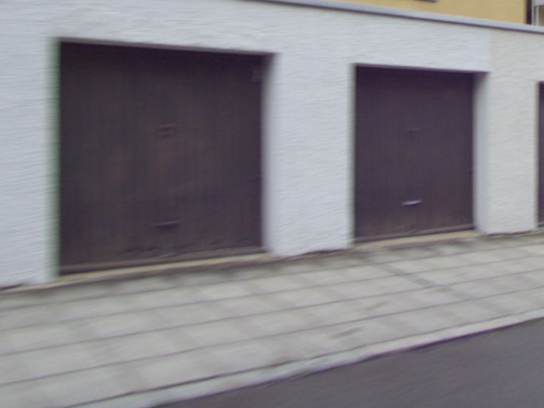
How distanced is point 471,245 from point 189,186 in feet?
11.5

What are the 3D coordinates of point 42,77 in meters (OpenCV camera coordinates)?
(-1.91, -1.06, 6.87)

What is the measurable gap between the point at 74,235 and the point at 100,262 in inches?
13.3

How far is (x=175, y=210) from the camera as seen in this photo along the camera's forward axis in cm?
774

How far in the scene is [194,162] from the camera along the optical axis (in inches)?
307

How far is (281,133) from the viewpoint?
796 cm

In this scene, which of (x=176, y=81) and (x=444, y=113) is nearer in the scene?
(x=176, y=81)

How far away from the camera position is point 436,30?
8.81 metres

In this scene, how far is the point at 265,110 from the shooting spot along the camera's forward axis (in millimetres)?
8106

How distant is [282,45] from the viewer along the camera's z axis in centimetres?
788

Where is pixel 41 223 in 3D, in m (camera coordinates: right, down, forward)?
(-1.91, 0.14, 6.98)

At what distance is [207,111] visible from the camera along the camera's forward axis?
309 inches

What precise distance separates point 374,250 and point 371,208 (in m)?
0.55

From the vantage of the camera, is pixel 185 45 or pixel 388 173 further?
pixel 388 173

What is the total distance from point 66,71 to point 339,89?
277cm

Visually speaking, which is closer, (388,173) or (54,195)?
(54,195)

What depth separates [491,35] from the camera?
30.3ft

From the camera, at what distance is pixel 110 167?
7495mm

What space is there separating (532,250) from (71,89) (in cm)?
531

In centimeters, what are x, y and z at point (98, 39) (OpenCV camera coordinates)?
(-152, -143, 702)

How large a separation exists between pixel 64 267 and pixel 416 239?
398 cm

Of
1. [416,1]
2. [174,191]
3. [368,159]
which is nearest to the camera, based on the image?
[174,191]

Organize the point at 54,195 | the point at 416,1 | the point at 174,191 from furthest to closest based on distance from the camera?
the point at 416,1 > the point at 174,191 > the point at 54,195
